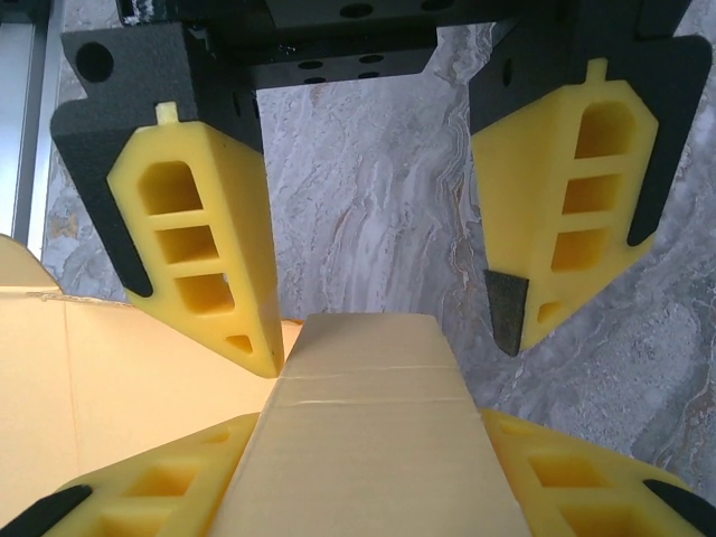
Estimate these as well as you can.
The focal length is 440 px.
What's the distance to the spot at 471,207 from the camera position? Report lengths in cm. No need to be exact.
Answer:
29 centimeters
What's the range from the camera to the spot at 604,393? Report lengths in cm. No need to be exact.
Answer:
27 centimeters
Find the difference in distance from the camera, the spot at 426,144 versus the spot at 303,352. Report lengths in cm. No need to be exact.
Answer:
19 centimeters
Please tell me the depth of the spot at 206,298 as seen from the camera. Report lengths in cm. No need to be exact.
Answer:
10 centimeters
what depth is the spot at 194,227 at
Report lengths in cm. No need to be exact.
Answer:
9 centimeters
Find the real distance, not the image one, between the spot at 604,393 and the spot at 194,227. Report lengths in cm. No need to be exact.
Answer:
27 centimeters
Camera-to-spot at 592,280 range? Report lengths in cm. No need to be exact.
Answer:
10 centimeters
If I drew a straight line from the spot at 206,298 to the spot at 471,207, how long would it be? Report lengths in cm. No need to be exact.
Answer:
22 centimeters
